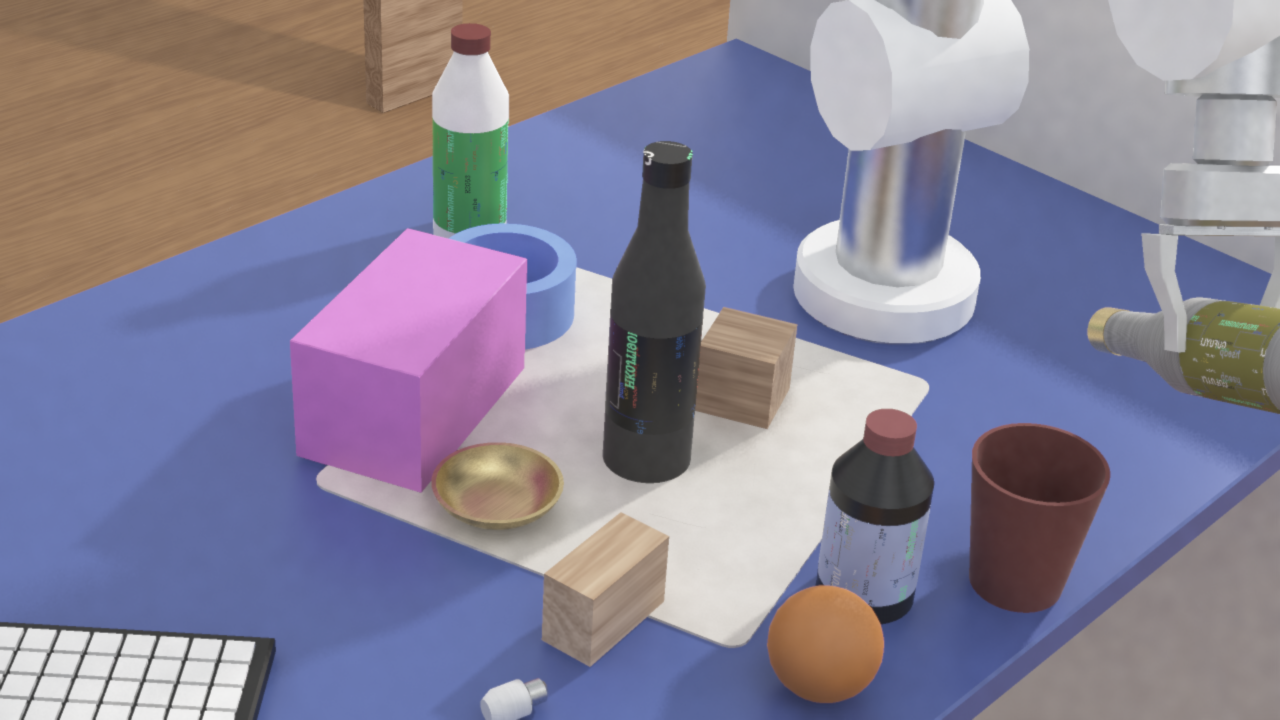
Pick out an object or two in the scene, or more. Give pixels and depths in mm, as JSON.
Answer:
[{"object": "bottle", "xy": [878, 516], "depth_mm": 1101}]

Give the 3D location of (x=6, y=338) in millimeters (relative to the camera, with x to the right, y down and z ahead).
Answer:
(-456, -15, 1354)

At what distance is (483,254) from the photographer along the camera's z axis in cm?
130.3

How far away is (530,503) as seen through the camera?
1.219m

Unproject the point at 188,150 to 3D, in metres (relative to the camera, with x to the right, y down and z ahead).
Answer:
(-0.776, -0.360, 3.235)

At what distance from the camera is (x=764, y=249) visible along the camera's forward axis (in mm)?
1519

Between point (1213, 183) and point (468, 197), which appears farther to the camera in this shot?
point (468, 197)

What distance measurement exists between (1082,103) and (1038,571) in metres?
0.592

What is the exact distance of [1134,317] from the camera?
3.939ft

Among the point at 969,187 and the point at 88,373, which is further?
the point at 969,187

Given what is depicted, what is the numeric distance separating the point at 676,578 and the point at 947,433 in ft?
0.846

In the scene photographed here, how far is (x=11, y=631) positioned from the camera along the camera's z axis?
42.40 inches

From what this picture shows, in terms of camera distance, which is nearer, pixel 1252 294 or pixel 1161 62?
pixel 1161 62

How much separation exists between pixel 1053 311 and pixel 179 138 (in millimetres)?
2154

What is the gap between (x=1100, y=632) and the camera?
1.809m

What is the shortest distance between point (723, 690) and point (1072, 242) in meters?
0.628

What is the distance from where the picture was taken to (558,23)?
376.4 cm

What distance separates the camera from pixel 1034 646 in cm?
114.4
